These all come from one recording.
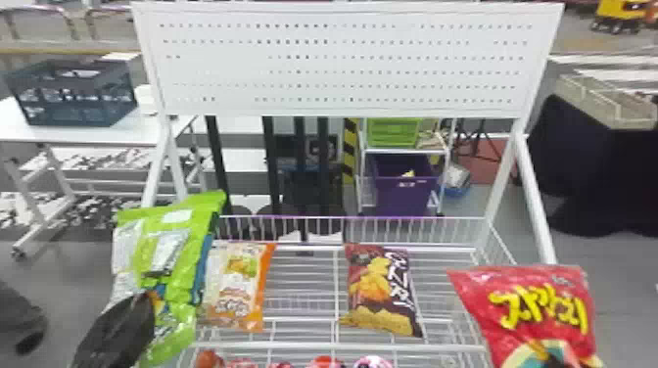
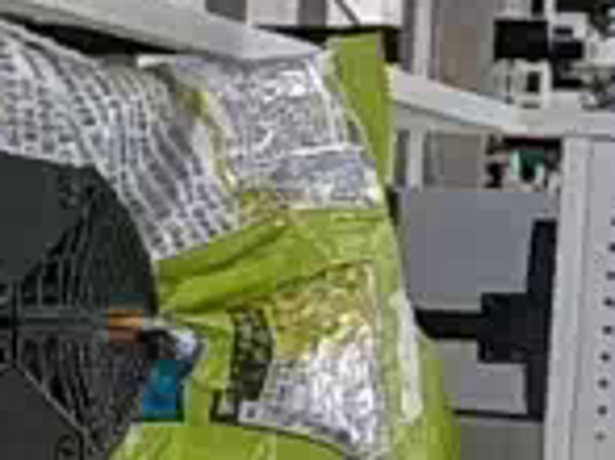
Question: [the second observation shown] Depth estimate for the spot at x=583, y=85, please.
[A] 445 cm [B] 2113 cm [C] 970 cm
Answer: [C]

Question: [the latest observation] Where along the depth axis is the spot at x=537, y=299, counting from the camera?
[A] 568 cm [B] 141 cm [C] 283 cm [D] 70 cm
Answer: [B]

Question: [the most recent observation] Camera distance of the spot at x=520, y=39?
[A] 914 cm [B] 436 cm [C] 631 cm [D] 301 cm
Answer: [A]

